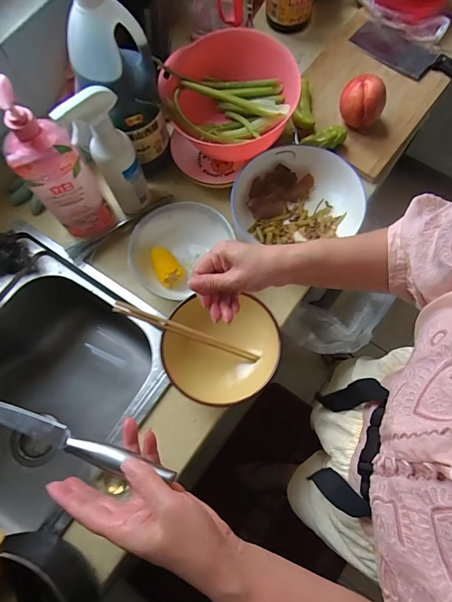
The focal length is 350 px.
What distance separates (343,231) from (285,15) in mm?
437

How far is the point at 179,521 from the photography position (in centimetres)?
25.6

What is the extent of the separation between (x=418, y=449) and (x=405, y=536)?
0.063m

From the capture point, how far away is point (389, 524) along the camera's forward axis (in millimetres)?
240

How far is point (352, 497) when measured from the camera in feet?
1.182

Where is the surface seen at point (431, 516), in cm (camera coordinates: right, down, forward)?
(13.2, 14.0, 20.5)

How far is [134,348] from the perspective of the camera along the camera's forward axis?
0.768 m

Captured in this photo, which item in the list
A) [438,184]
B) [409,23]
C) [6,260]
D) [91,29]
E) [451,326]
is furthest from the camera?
[438,184]

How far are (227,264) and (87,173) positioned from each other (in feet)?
0.993

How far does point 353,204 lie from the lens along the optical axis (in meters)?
0.631

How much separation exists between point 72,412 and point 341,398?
569 mm

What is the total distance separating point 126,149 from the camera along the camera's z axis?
568mm

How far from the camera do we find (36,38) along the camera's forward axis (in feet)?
1.873

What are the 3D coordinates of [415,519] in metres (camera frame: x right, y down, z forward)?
(0.128, 0.148, 0.215)

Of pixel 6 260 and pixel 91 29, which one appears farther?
pixel 6 260

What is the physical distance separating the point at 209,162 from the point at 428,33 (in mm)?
527

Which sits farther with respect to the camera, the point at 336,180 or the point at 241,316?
the point at 336,180

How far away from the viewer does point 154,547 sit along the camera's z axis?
0.815 ft

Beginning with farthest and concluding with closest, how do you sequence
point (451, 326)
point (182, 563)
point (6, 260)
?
point (6, 260) > point (451, 326) > point (182, 563)

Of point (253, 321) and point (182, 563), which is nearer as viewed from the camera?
point (182, 563)

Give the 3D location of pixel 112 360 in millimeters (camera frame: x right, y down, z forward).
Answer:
(-248, 137, 771)

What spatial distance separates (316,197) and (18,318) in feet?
2.146

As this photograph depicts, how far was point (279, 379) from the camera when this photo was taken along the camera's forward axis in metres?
1.234
